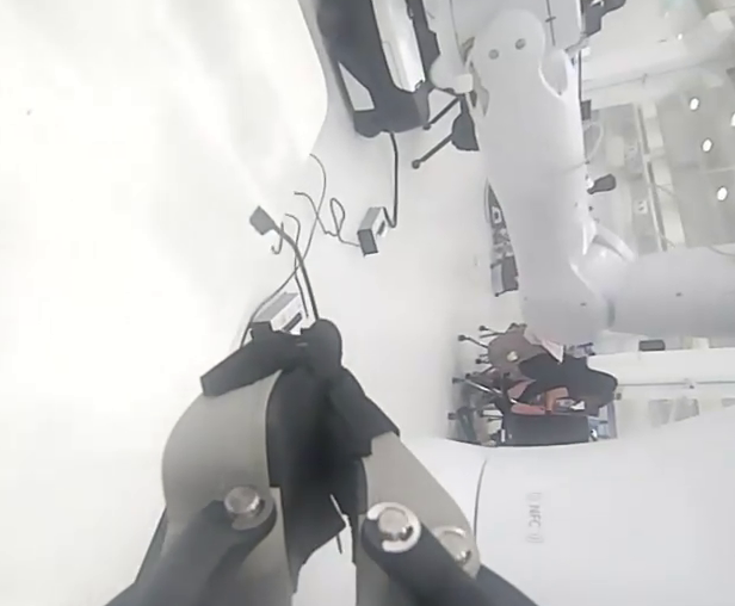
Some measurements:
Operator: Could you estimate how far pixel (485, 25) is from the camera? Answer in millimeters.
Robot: 443 mm.
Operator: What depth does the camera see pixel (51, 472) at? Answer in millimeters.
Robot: 291 mm.
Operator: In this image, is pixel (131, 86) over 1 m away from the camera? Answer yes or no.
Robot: No.
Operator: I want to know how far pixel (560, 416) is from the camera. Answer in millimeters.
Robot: 4081 mm.
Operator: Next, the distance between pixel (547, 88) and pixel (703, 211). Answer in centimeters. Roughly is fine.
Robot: 548 cm.
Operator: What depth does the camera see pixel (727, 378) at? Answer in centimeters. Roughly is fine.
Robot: 412 cm.
